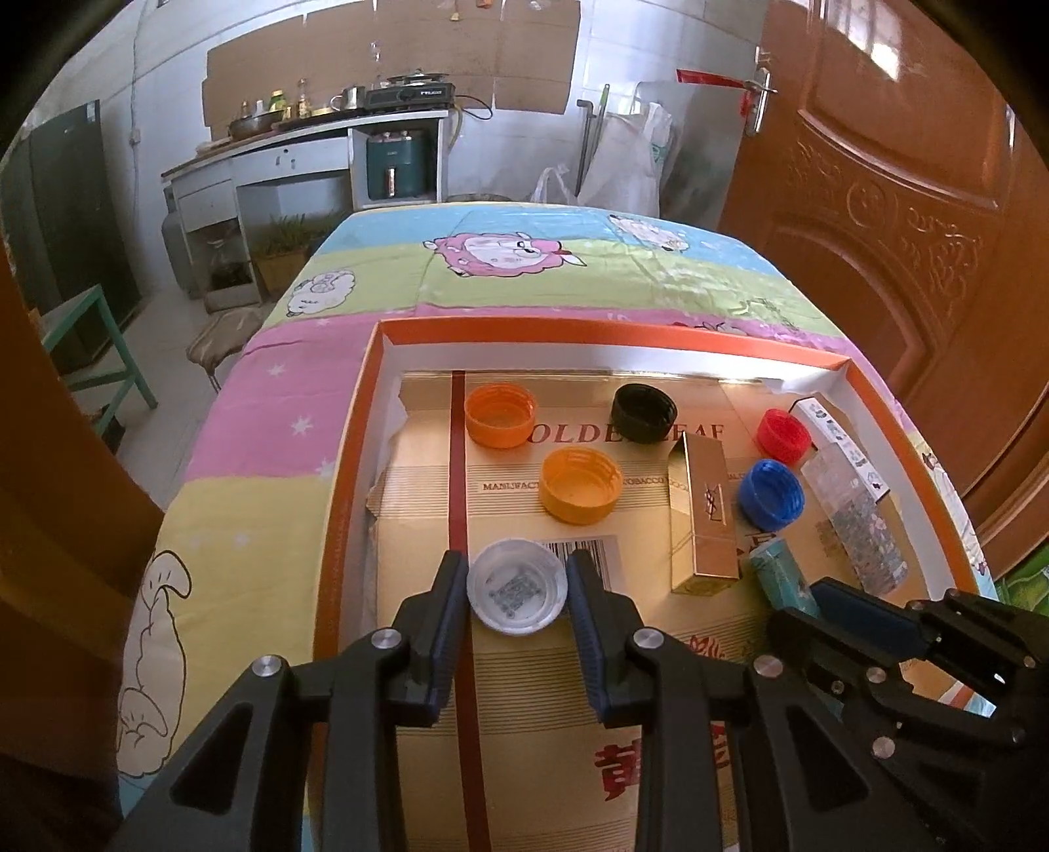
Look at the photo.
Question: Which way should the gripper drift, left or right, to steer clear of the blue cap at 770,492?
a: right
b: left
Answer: b

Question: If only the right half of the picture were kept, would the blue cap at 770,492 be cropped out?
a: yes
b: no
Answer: b

